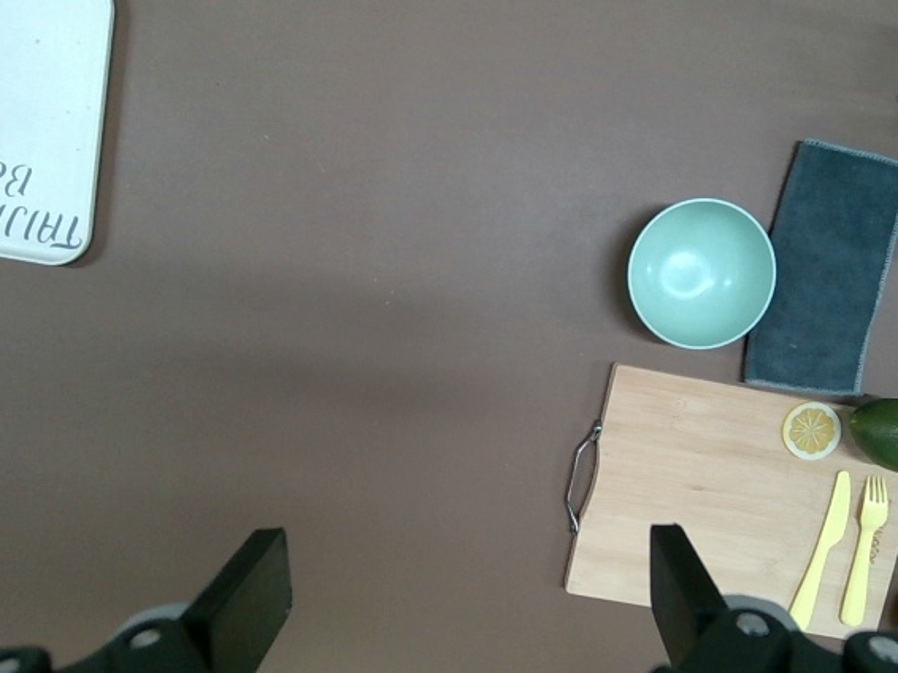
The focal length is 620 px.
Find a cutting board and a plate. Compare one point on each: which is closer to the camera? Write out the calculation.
Cutting board: pixel (695, 459), depth ≈ 59.9 cm
Plate: pixel (54, 3), depth ≈ 53.7 cm
Depths: 53.7 < 59.9
Answer: plate
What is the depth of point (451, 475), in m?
0.600
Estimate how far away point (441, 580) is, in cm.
61.1
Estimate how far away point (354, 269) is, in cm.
57.5
